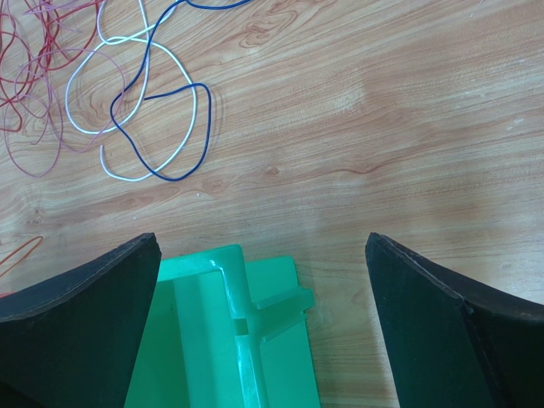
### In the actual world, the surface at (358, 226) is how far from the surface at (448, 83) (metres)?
0.091 m.

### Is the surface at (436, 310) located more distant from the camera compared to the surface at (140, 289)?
No.

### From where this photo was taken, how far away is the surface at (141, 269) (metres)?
0.128 m.

